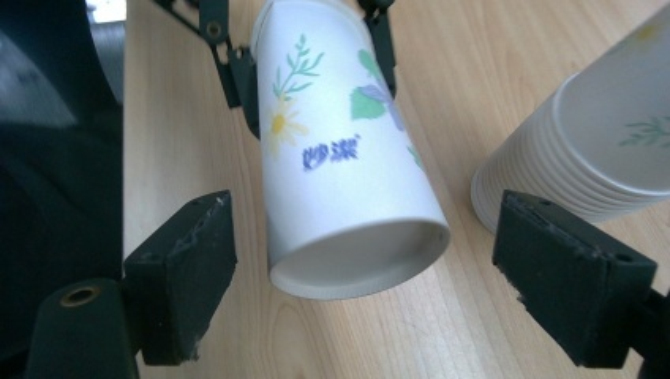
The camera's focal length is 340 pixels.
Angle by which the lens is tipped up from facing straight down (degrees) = 22
